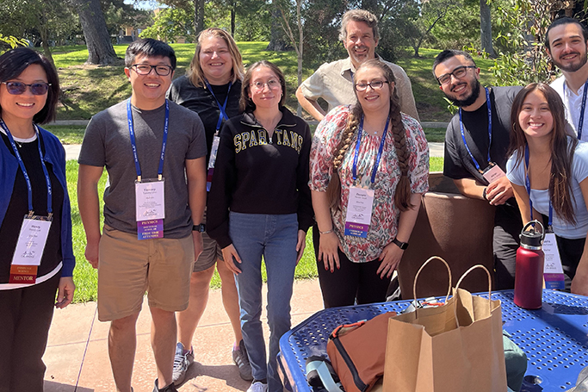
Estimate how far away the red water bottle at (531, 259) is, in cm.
234.2
